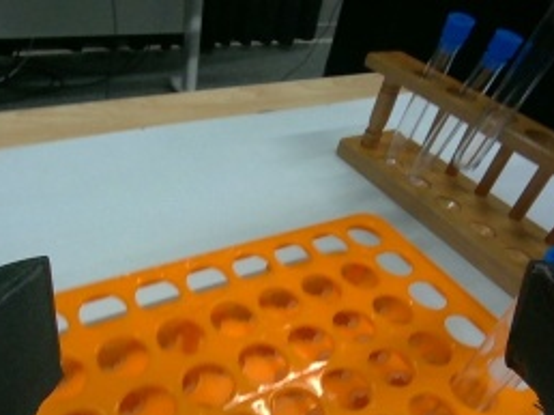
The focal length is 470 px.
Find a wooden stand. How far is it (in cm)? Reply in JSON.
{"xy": [486, 229], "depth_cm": 32.2}
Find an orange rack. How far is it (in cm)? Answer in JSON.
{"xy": [252, 398], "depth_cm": 16.0}
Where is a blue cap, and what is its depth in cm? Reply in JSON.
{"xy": [460, 22], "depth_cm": 29.0}
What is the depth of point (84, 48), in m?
1.98
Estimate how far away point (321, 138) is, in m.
0.42
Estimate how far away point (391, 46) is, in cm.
127.8
